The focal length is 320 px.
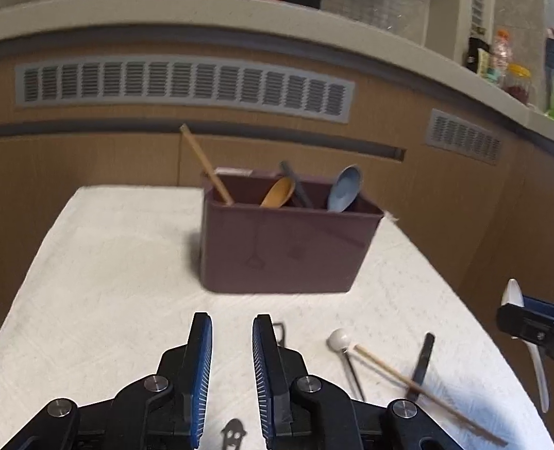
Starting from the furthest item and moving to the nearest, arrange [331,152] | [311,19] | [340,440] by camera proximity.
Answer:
[331,152] > [311,19] > [340,440]

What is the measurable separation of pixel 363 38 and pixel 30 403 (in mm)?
635

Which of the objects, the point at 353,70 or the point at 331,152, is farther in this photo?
the point at 331,152

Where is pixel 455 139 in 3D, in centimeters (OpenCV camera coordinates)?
(41.6, -19.4, 62.6)

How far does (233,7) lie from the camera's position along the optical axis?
39.0 centimetres

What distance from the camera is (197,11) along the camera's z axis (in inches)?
14.97

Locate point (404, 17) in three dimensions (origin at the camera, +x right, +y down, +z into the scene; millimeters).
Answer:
(530, -803, 976)

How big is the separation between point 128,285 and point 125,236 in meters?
0.096

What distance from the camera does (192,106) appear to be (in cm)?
47.4

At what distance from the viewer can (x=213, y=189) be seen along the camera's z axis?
0.300 m

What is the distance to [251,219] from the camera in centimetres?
28.3

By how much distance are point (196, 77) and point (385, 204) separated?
1.501ft

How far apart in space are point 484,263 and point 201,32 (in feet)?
3.081

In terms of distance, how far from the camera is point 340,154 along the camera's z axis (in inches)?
22.90

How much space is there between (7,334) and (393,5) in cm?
139.8

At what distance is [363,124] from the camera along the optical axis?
562 mm

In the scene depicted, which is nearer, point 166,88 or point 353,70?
point 166,88

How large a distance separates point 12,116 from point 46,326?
1.348 ft

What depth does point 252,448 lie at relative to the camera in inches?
7.26

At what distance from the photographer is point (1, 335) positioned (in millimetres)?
195

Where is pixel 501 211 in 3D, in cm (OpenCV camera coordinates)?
(66.1, -4.7, 75.6)

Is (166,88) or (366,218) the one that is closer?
(366,218)

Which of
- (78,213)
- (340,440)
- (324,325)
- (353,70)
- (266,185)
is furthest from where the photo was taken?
(353,70)
